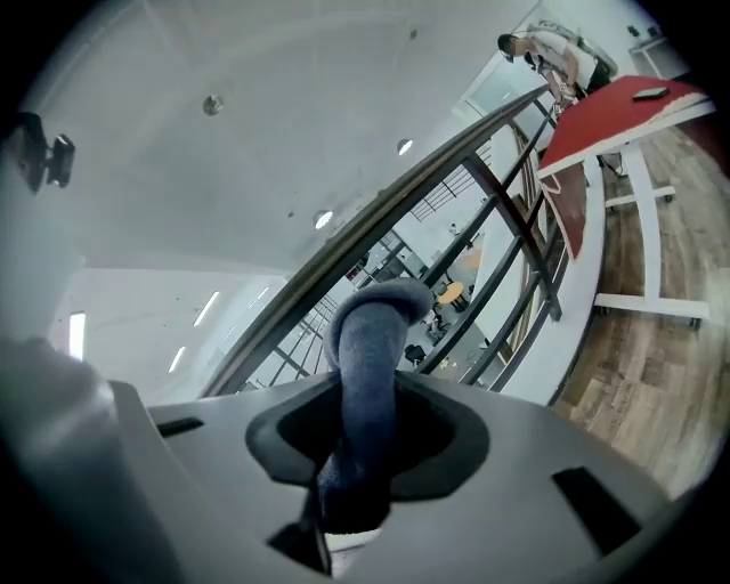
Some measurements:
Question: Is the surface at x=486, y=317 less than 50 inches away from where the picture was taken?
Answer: no

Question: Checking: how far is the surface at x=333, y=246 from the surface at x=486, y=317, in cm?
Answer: Somewhere around 288.4 centimeters.

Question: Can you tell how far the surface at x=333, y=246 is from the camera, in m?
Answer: Maybe 0.417 meters.

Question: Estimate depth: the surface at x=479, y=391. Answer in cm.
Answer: Roughly 8.5 centimeters from the viewpoint.

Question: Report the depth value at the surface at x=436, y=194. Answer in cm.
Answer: The camera is 680.8 centimeters from the surface at x=436, y=194.

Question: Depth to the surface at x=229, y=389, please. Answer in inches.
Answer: Approximately 14.4 inches.

